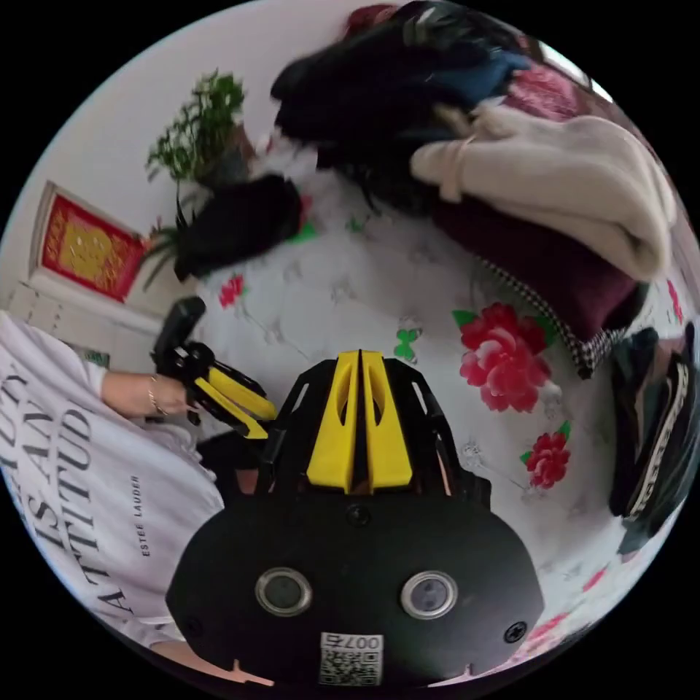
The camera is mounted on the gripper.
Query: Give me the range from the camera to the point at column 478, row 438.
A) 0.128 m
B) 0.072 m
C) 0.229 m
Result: C) 0.229 m
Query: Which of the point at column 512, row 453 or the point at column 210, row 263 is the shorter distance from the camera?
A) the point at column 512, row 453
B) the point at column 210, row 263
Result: A) the point at column 512, row 453
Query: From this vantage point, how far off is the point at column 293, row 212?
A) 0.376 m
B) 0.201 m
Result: A) 0.376 m
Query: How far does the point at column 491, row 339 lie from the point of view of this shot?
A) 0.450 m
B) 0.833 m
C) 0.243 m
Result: C) 0.243 m
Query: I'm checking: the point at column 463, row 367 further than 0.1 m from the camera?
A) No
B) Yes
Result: B) Yes
